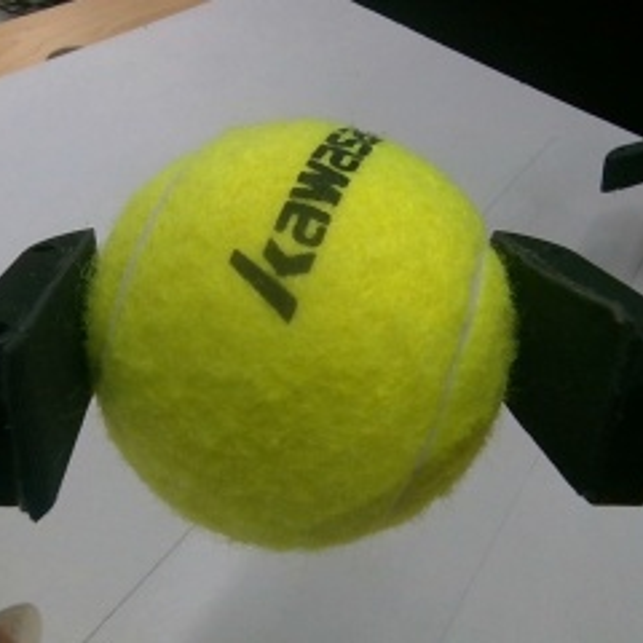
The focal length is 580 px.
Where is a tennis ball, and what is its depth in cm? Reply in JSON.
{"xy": [298, 314], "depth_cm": 7.8}
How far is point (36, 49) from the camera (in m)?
0.453
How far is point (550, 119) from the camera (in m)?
0.462
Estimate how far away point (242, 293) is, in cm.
7.9
